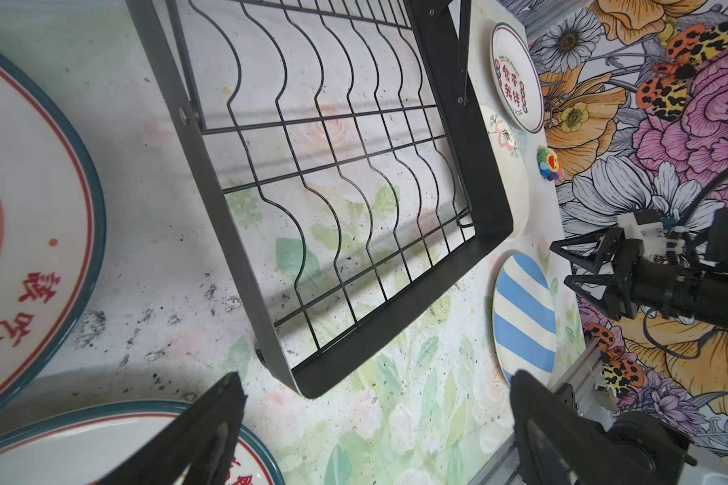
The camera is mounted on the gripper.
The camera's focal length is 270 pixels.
How far are the tips of the gripper jaws from the striped plate at (525, 319)? [mm] A rough figure will do. Return JSON.
Answer: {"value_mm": 431}
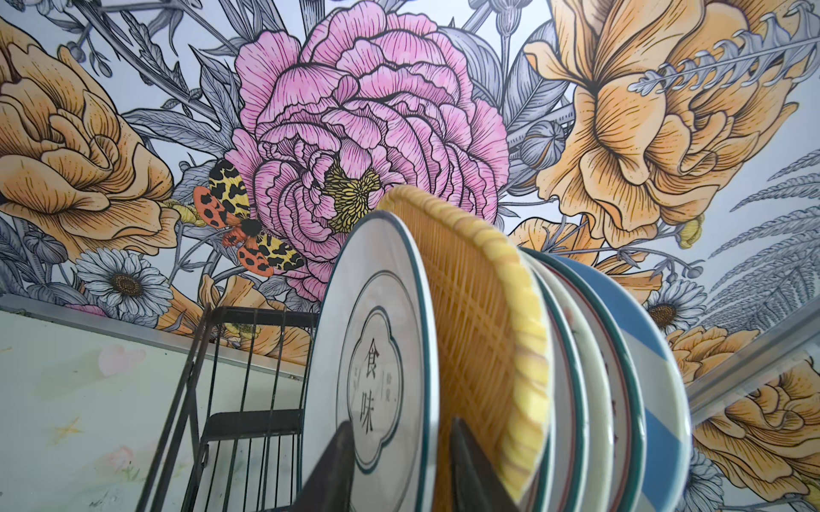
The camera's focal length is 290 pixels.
How far are the tips of the gripper jaws from the blue-white striped plate at (657, 377)? [mm] A rough figure will do. Return JSON.
Answer: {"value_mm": 155}
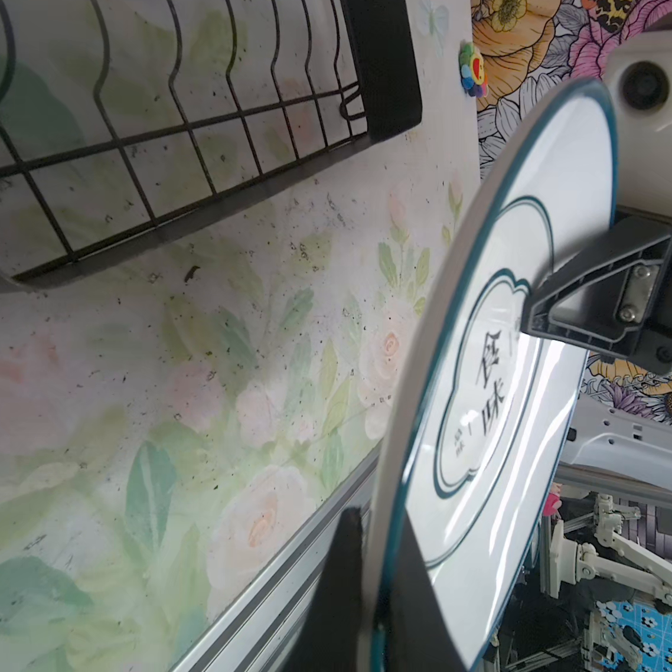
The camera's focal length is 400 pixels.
How far are the tips of the gripper jaws from the plate at (526, 355)? [mm] A rough figure will do. Return JSON.
Answer: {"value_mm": 109}
